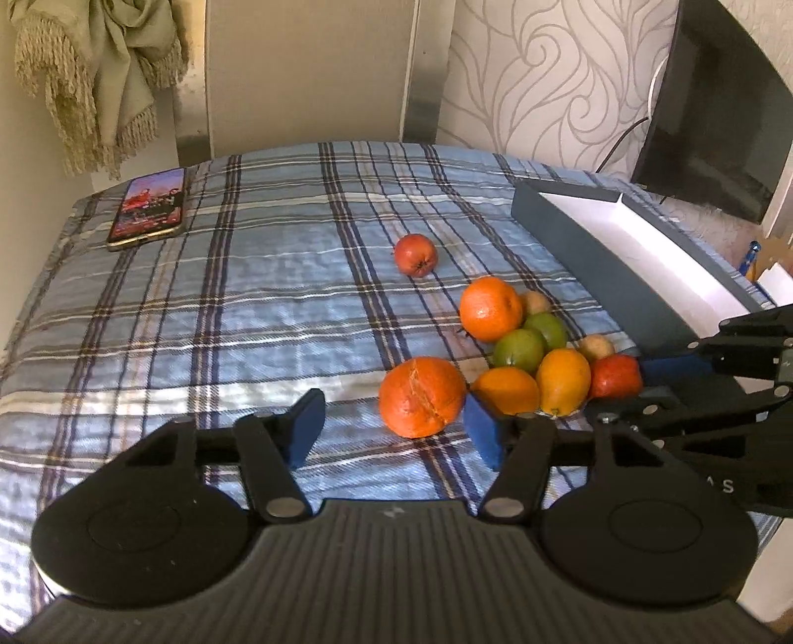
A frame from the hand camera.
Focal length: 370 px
- the lone red fruit or the phone nearer to camera
- the lone red fruit
- open gripper how much for the large cracked orange?
- 1.6 inches
- Could you tell me whether the lone red fruit would fit into a gap 0.76 inches wide?
- nope
- Camera-wise, the plaid cloth or the large cracked orange, which is closer?
- the large cracked orange
